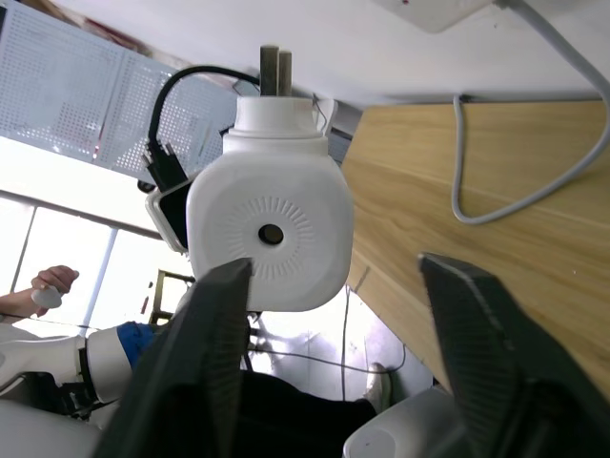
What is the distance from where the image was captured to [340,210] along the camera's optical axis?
0.119 metres

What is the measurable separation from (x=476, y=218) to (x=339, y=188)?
31.7 cm

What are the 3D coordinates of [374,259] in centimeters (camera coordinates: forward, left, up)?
(54.2, -10.1, -3.7)

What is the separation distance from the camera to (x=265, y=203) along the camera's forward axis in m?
0.119

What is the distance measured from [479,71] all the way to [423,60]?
0.226 feet

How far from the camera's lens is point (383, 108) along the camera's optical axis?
26.31 inches

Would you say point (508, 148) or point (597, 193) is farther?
point (508, 148)

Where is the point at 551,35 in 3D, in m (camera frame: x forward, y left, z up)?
(0.223, -0.152, 0.122)

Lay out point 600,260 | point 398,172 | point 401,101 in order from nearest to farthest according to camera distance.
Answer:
point 600,260
point 398,172
point 401,101

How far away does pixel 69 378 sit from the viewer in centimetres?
31.8

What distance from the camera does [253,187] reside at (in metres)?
0.117

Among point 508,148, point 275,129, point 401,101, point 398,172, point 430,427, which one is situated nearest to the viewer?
point 275,129

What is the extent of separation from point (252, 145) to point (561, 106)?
0.348 m

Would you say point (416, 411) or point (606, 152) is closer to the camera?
point (606, 152)

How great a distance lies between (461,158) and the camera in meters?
0.436

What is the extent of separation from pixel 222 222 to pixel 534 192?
323 mm

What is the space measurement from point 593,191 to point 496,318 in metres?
0.300

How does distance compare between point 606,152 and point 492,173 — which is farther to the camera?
point 492,173

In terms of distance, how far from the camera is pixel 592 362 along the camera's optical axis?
25.8cm

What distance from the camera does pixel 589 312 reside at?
0.269 m

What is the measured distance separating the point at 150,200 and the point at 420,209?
13.61 inches

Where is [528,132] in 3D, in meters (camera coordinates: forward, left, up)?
(0.362, -0.222, 0.101)

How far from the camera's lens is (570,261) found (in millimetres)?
291
